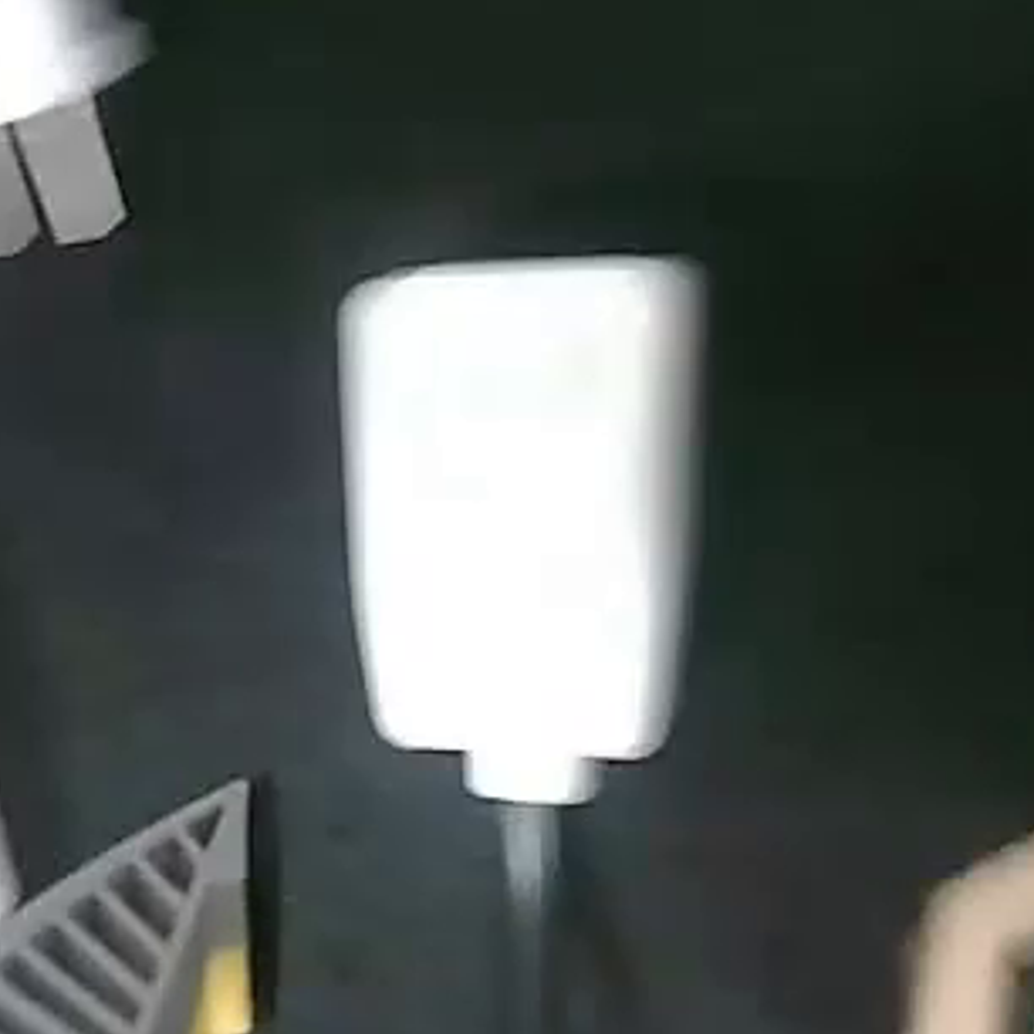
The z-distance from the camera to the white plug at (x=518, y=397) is 15.2 cm.
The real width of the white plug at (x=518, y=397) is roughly 3.7 cm.
